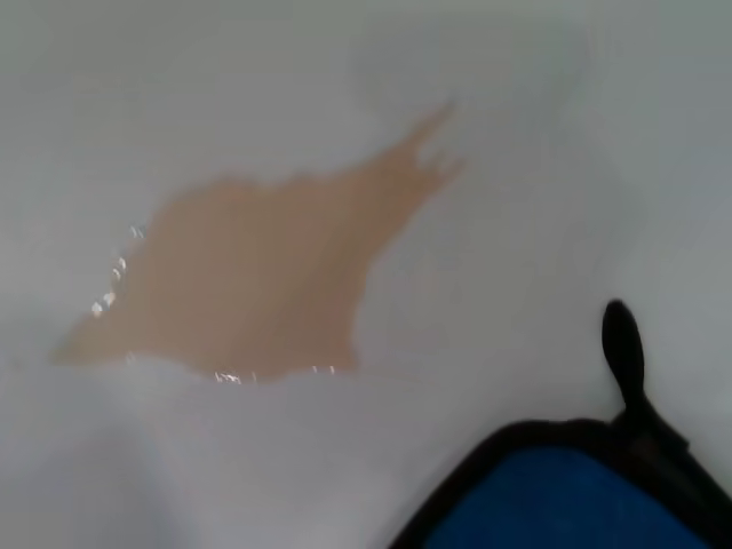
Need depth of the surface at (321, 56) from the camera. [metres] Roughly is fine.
About 0.32 metres from the camera.
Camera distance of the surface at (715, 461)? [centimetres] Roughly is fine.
It's 25 centimetres away.
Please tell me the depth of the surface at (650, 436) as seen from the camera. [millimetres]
The depth is 256 millimetres.
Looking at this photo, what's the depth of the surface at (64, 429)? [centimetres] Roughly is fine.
29 centimetres from the camera.
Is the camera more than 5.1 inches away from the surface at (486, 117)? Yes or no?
Yes
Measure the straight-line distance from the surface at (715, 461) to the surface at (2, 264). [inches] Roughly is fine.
Looks like 12 inches.
